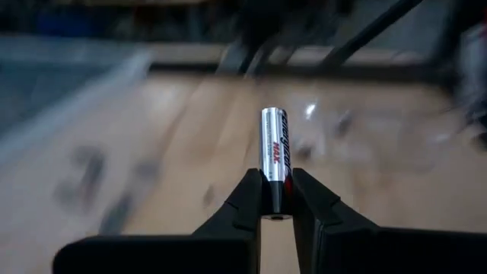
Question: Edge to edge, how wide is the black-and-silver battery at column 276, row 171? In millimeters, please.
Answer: About 13mm.

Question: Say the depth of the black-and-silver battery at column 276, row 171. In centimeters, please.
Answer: 10.5cm, roughly.

